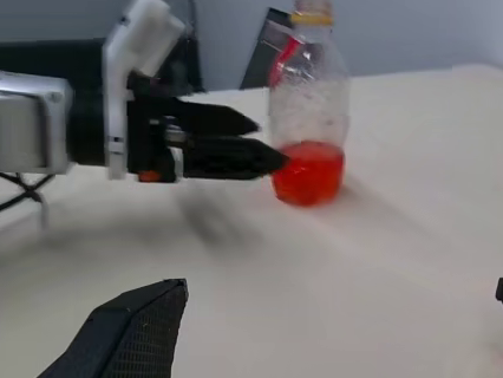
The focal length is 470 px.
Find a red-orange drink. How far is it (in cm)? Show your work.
Pixel: (309, 180)
Endpoints: (303, 206), (311, 141)
Size in the image = sqrt((311 - 303)**2 + (206 - 141)**2) = 65 px
Real size ~ 5.7 cm
Distance = focal length * real size / size in the image = 470 * 5.7 / 65 = 41.2 cm
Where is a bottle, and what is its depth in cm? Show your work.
Pixel: (309, 82)
Endpoints: (269, 101), (347, 101)
Size in the image = 347 - 269 = 78 px
Real size ~ 6.6 cm
Distance = focal length * real size / size in the image = 470 * 6.6 / 78 = 39.8 cm
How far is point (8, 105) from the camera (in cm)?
28.3
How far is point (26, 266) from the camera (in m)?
0.340
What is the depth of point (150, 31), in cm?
30.2
